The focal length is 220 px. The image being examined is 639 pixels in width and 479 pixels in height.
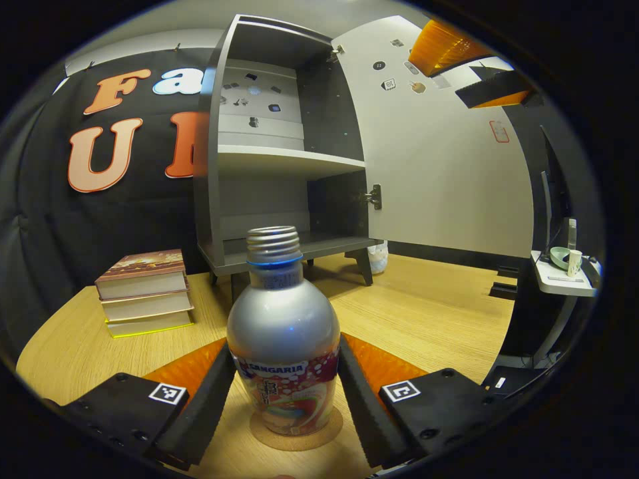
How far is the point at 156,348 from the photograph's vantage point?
24.7 centimetres

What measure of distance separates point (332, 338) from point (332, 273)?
0.567 metres

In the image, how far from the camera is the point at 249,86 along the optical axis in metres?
0.560

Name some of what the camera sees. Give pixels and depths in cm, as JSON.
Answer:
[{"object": "table", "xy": [424, 319], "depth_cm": 36.2}, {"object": "cabinet", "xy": [283, 159], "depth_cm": 37.3}]

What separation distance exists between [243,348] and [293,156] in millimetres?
354

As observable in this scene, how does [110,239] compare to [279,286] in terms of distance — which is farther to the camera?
[110,239]

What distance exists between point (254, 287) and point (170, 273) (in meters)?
0.323

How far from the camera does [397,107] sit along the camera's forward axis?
1.234 feet

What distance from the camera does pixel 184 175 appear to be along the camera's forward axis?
599 mm

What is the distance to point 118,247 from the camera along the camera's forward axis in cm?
48.9

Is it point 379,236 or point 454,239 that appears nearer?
point 454,239

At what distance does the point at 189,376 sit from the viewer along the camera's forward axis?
2.78 inches

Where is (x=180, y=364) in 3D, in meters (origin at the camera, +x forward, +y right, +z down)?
(0.079, -0.072, 0.080)

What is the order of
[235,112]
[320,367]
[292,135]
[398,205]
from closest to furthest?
[320,367], [398,205], [235,112], [292,135]

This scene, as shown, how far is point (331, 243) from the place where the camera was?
0.468 meters

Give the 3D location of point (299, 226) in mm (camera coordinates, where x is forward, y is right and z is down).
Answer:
(702, -64, -49)

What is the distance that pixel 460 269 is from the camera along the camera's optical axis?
61.6 centimetres

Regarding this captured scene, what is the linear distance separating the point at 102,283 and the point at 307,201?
640 millimetres
